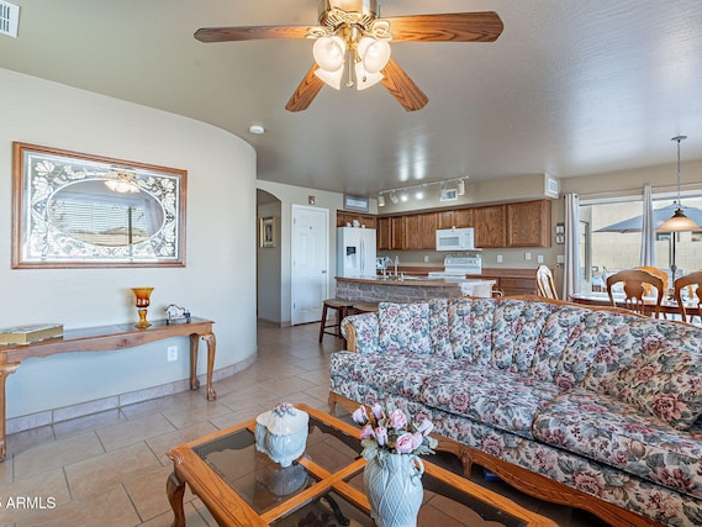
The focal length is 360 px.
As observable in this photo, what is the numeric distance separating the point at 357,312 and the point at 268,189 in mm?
2462

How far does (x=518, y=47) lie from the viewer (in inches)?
80.9

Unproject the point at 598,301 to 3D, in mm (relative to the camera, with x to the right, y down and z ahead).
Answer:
(2581, 397, 3634)

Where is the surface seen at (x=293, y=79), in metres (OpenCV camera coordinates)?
(-0.41, -1.30, 2.53)

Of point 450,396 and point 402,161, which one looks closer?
point 450,396

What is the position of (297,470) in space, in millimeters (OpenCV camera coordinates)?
(-210, 828, 1434)

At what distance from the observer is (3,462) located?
2171mm

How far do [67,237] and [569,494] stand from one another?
3.50m

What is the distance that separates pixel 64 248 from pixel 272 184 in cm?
342

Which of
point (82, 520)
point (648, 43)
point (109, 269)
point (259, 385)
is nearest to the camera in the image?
point (82, 520)

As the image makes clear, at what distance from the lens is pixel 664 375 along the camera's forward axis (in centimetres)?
167

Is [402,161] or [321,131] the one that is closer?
[321,131]

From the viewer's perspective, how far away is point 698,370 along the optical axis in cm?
157

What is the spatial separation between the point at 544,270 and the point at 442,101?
236 centimetres

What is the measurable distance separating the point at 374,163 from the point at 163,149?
8.18ft

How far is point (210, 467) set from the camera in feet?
4.72

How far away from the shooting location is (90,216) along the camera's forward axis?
2.81 meters

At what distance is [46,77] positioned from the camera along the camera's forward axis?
2.57m

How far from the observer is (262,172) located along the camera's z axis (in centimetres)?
522

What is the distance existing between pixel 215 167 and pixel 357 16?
248 centimetres

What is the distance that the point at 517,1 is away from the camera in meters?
1.70

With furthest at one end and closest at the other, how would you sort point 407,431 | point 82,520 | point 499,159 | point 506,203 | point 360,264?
point 360,264 > point 506,203 > point 499,159 > point 82,520 > point 407,431

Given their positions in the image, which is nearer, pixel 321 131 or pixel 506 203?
pixel 321 131
